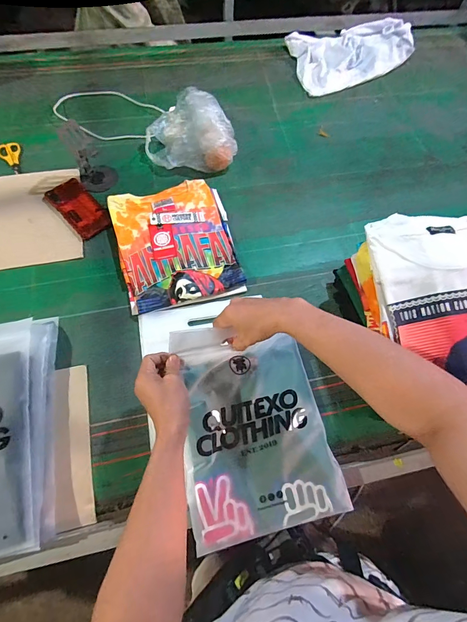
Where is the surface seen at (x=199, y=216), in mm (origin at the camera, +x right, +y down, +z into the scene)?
(-75, -208, 728)

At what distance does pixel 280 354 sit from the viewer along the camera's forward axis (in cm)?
59.6

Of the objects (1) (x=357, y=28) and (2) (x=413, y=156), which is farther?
(1) (x=357, y=28)

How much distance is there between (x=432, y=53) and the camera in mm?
1100

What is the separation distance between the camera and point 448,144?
2.972ft

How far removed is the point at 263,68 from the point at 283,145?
32.9cm

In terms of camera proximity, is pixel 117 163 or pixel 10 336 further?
pixel 117 163

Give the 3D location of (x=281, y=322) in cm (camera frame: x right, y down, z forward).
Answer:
(6.7, 1.6, 46.8)

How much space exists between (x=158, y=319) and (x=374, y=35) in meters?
1.11

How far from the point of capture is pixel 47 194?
763 mm

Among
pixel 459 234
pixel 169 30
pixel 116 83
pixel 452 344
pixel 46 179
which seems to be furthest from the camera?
pixel 169 30

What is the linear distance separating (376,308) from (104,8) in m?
1.57

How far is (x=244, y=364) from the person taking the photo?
0.57 metres

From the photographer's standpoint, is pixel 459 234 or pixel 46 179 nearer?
pixel 459 234

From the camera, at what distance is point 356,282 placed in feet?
1.90

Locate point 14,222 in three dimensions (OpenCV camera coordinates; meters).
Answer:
(-0.485, -0.195, 0.735)

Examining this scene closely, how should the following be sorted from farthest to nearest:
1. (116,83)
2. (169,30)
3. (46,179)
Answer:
(169,30) → (116,83) → (46,179)

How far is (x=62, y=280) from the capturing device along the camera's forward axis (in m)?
0.68

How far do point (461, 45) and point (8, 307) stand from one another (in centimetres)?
157.3

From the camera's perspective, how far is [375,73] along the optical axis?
0.99 meters

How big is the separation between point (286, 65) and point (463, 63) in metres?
0.62

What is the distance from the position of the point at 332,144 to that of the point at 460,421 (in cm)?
78.4

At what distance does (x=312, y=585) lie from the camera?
382 millimetres
